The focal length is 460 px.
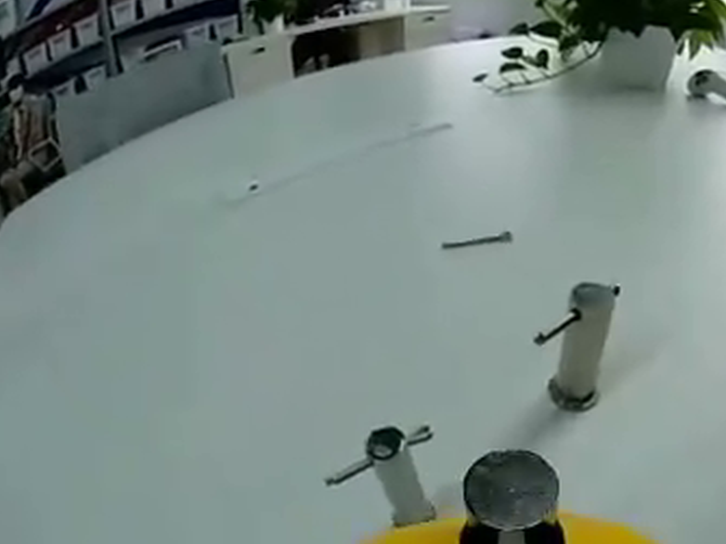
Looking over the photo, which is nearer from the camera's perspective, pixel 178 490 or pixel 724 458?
pixel 724 458

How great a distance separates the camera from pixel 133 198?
0.57 metres

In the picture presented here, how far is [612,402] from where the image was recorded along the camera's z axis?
0.20m

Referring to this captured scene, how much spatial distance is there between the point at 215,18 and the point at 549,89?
15.541 ft

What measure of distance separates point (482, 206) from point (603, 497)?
0.26 m

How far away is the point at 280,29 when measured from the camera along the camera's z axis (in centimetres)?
298.1

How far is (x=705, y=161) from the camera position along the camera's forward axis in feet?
1.34

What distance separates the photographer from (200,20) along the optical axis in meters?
4.18

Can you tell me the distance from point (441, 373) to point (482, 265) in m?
0.10

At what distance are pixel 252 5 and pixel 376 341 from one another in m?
3.34

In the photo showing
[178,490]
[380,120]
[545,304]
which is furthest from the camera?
[380,120]

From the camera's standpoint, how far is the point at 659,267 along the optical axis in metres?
0.27

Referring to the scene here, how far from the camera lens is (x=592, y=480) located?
16.7cm

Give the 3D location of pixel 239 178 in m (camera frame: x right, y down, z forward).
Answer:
(-0.151, -0.110, 0.529)

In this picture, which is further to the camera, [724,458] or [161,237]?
[161,237]

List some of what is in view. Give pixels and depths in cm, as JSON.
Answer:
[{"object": "bare metal pin", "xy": [467, 243], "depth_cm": 33.0}]

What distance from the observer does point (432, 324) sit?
10.61 inches

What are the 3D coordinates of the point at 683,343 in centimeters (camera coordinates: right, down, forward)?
(18.1, 3.9, 21.4)
